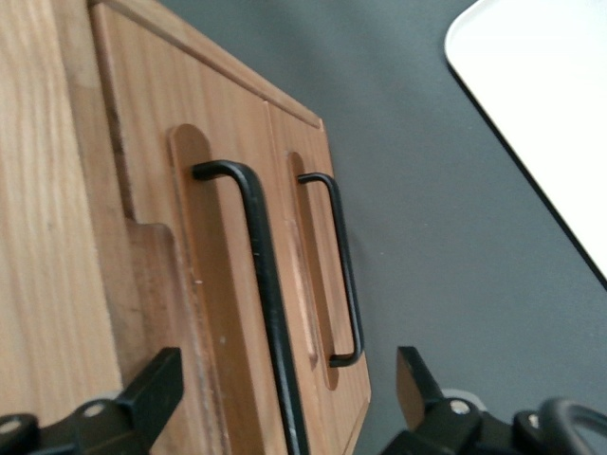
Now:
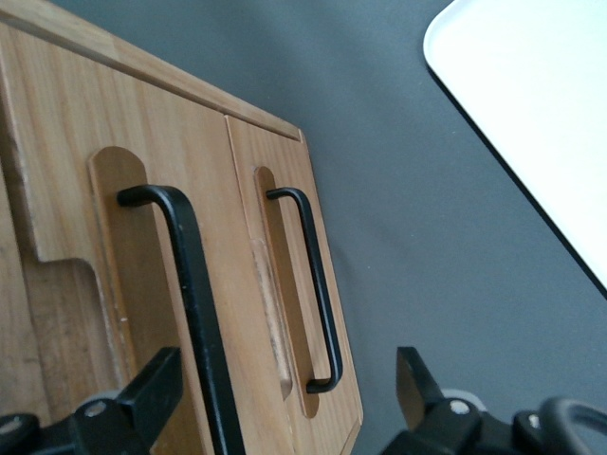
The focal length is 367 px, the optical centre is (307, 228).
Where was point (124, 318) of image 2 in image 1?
[199, 281]
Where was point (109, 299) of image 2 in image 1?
[187, 262]
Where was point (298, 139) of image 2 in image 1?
[319, 128]
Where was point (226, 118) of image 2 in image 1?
[265, 103]
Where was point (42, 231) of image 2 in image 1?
[139, 197]
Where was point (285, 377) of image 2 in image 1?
[311, 352]
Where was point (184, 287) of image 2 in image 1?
[257, 254]
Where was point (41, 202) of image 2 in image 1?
[137, 170]
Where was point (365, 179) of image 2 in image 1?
[382, 169]
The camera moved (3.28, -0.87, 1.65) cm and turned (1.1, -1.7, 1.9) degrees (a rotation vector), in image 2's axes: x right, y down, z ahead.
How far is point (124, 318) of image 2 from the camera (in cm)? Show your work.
Same point in image 1: (199, 281)
Lens distortion: small
Without the rotation = (199, 281) rotated by (-1.1, 1.7, -1.9) degrees = (212, 291)
Parallax in x = 212 - 124 = 88 px
Pixels from centre = 212 - 307 = -95 px
Depth = (focal length · move right - pixels from centre · move ahead) / parallax = (367 · 3.28 - (-95) · 1.65) / 88 = (1203.76 - (-156.75)) / 88 = 1360.51 / 88 = 15.5 cm
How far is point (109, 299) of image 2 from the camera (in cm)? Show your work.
Same point in image 1: (187, 262)
Lens distortion: small
Without the rotation = (187, 262) rotated by (-1.1, 1.7, -1.9) degrees = (200, 273)
Parallax in x = 200 - 109 = 91 px
Pixels from centre = 200 - 307 = -107 px
Depth = (focal length · move right - pixels from centre · move ahead) / parallax = (367 · 3.28 - (-107) · 1.65) / 91 = (1203.76 - (-176.55)) / 91 = 1380.31 / 91 = 15.2 cm
